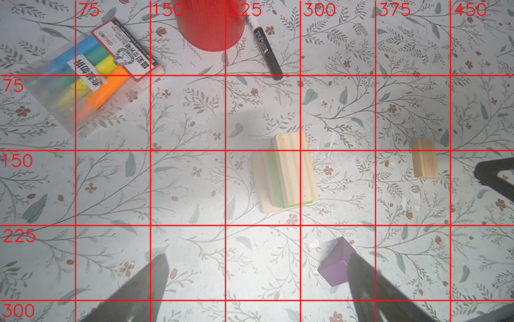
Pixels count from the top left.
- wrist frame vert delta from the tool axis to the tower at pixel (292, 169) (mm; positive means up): 9
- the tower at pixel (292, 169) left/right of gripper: right
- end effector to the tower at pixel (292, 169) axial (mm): 78
